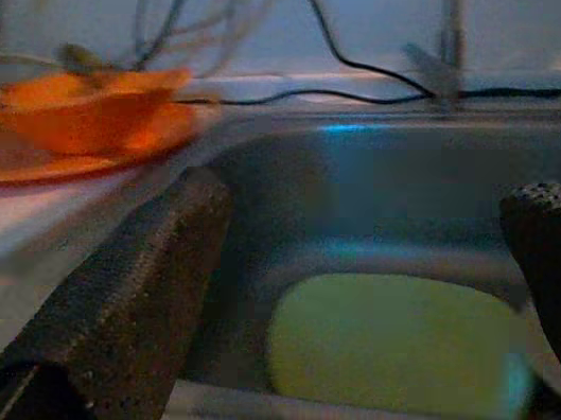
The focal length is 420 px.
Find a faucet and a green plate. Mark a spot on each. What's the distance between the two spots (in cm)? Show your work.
Faucet: at (453, 7), depth ≈ 46.2 cm
Green plate: at (386, 340), depth ≈ 37.0 cm
Gap in the image plane ≈ 33.6 cm
Depth gap = 46.2 - 37.0 = 9.2 cm
Total distance = √(gap in the image plane² + depth gap²) = √(33.6² + 9.2²) = 34.8 cm
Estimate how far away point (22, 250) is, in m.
0.23
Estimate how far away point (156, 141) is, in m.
0.41
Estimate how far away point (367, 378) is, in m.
0.34
